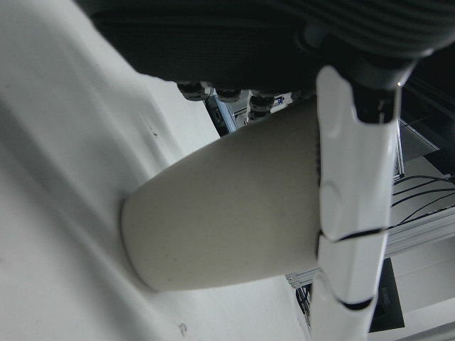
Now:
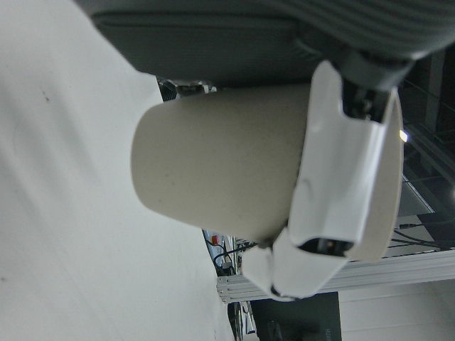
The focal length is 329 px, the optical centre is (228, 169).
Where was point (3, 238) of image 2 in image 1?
[186, 299]
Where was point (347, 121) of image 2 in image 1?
moved
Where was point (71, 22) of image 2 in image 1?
hidden
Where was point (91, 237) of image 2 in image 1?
hidden
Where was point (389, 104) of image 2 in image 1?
on the gripper
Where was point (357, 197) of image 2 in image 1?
moved
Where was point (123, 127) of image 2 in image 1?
[197, 142]
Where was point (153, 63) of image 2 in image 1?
on the gripper
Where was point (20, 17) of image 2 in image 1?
[114, 52]
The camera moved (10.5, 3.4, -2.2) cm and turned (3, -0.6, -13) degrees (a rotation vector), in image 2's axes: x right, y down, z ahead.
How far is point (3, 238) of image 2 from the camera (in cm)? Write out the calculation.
Match in image 1: (186, 299)
Lens distortion: small
Without the rotation = (186, 299) rotated by (-3, 0.6, 13) degrees = (158, 306)
Shift in x = 158 - 3 = 155 px
Pixels from centre = 158 - 228 = -70 px
Depth = (focal length × move right - pixels from centre × move ahead) / shift = (329 × 10.5 - (-70) × (-2.2)) / 155 = (3454.5 - 154) / 155 = 3300.5 / 155 = 21.3 cm
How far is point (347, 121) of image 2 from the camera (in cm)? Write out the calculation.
Match in image 1: it moved, so can't triangulate
Depth ≈ 7.5 cm
